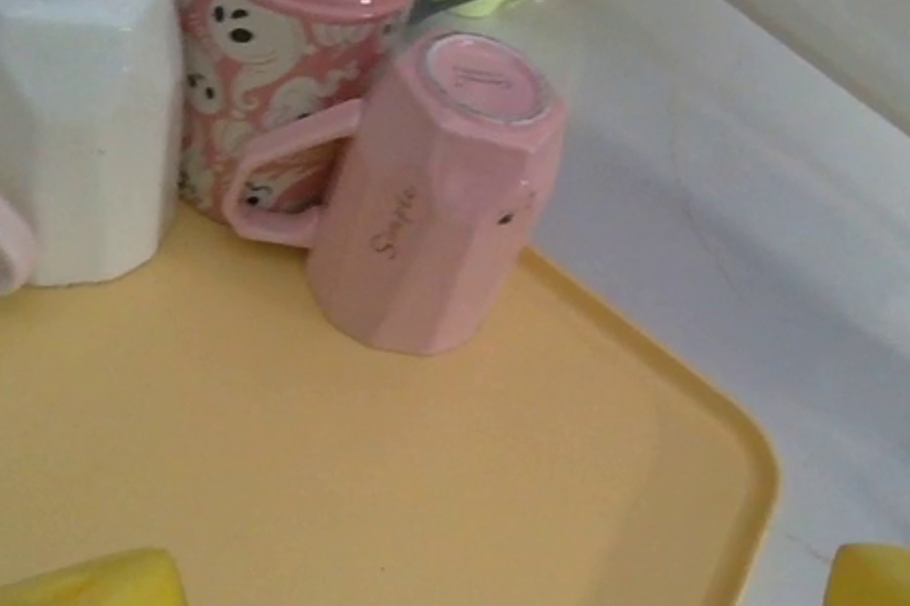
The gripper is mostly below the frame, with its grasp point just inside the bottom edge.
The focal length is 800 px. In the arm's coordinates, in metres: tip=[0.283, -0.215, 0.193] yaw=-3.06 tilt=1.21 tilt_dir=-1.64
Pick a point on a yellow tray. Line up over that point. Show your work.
Yellow tray: at (450, 576)
Going straight down, the gripper lands: below the picture
Gap right in the picture ≈ 0.046 m
Gap up in the picture ≈ 0.075 m
Picture right, in the arm's axes = (cos(yaw), sin(yaw)) = (cos(-3.06), sin(-3.06)) = (-0.997, -0.082)
Picture up, in the arm's axes = (-sin(yaw), cos(yaw)) = (0.082, -0.997)
Move = gap right * picture right + gap up * picture up = 0.046 * (-0.997, -0.082) + 0.075 * (0.082, -0.997) = (-0.040, -0.079) m
Goal = tip + move = (0.283, -0.215) + (-0.040, -0.079) = (0.243, -0.294) m
Length of the move = sqrt((-0.040)^2 + (-0.079)^2) = 0.089 m
Already lined up (within 0.02 m)? 0.089 >= 0.02, so no
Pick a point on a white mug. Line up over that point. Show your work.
White mug: at (45, 90)
Going straight down, the gripper lands: below the picture
Gap right in the picture ≈ -0.110 m
Gap up in the picture ≈ 0.161 m
Picture right, in the arm's axes = (cos(yaw), sin(yaw)) = (cos(-3.06), sin(-3.06)) = (-0.997, -0.082)
Picture up, in the arm's axes = (-sin(yaw), cos(yaw)) = (0.082, -0.997)
Move = gap right * picture right + gap up * picture up = -0.110 * (-0.997, -0.082) + 0.161 * (0.082, -0.997) = (0.123, -0.151) m
Goal = tip + move = (0.283, -0.215) + (0.123, -0.151) = (0.406, -0.366) m
Length of the move = sqrt(0.123^2 + (-0.151)^2) = 0.195 m
Already lined up (within 0.02 m)? 0.195 >= 0.02, so no
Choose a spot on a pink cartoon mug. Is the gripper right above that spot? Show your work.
Pink cartoon mug: at (298, 9)
Going straight down, the gripper lands: below the picture
Gap right in the picture ≈ -0.047 m
Gap up in the picture ≈ 0.209 m
Picture right, in the arm's axes = (cos(yaw), sin(yaw)) = (cos(-3.06), sin(-3.06)) = (-0.997, -0.082)
Picture up, in the arm's axes = (-sin(yaw), cos(yaw)) = (0.082, -0.997)
Move = gap right * picture right + gap up * picture up = -0.047 * (-0.997, -0.082) + 0.209 * (0.082, -0.997) = (0.064, -0.205) m
Goal = tip + move = (0.283, -0.215) + (0.064, -0.205) = (0.347, -0.420) m
Length of the move = sqrt(0.064^2 + (-0.205)^2) = 0.215 m
Lined up (within 0.02 m)? 0.215 >= 0.02, so no
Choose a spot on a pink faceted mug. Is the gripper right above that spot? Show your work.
Pink faceted mug: at (440, 191)
Going straight down, the gripper lands: below the picture
Gap right in the picture ≈ 0.011 m
Gap up in the picture ≈ 0.166 m
Picture right, in the arm's axes = (cos(yaw), sin(yaw)) = (cos(-3.06), sin(-3.06)) = (-0.997, -0.082)
Picture up, in the arm's axes = (-sin(yaw), cos(yaw)) = (0.082, -0.997)
Move = gap right * picture right + gap up * picture up = 0.011 * (-0.997, -0.082) + 0.166 * (0.082, -0.997) = (0.003, -0.166) m
Goal = tip + move = (0.283, -0.215) + (0.003, -0.166) = (0.286, -0.381) m
Length of the move = sqrt(0.003^2 + (-0.166)^2) = 0.166 m
Lined up (within 0.02 m)? 0.166 >= 0.02, so no
